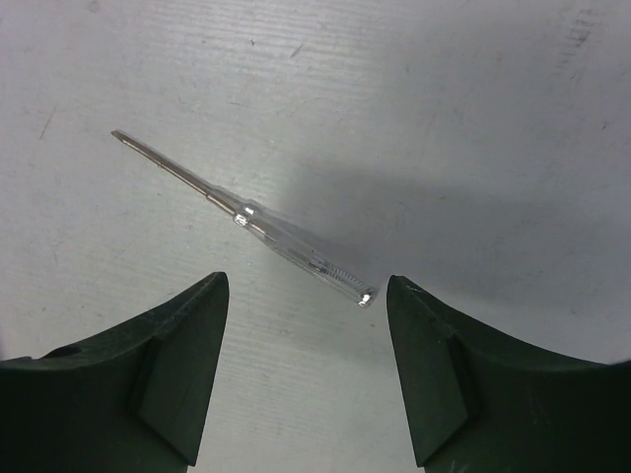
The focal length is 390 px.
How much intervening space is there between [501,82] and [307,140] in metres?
0.074

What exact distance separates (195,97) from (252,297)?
95 mm

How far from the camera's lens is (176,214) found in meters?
0.182

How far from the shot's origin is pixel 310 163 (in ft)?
0.527

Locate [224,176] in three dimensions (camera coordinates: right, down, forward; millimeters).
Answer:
(-39, -26, 170)

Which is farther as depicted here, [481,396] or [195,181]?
[195,181]

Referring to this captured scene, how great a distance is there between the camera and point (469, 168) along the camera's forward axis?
150 millimetres

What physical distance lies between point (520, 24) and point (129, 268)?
199 mm

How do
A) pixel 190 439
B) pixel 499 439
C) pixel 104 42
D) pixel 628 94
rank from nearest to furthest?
pixel 499 439
pixel 190 439
pixel 628 94
pixel 104 42

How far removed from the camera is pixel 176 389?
0.310 ft

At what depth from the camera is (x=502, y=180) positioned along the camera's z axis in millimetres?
149

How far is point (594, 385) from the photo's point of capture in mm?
45

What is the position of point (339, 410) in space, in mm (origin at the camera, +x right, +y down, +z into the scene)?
(14, 95, 208)

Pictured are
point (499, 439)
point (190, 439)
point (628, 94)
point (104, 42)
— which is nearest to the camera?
point (499, 439)

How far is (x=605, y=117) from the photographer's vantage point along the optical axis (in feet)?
0.441

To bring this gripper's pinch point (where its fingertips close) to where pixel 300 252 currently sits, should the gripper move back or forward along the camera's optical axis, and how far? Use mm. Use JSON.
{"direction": "forward", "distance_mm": 28}

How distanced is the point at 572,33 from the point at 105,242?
0.216 meters

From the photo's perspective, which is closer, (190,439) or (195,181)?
(190,439)

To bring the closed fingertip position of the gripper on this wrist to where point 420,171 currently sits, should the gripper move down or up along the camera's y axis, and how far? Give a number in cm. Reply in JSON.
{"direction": "up", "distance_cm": 4.4}

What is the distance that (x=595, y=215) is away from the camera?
0.147 metres

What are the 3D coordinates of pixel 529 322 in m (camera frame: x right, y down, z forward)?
(0.095, 0.038, 0.169)

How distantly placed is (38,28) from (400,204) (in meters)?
0.168

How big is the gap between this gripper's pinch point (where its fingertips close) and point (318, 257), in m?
0.029

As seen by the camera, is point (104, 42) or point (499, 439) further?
point (104, 42)

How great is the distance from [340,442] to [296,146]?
166mm

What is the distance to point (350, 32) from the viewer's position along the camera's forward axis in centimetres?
14.0

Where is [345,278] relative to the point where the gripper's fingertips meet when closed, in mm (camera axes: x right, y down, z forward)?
(18, 1, 28)
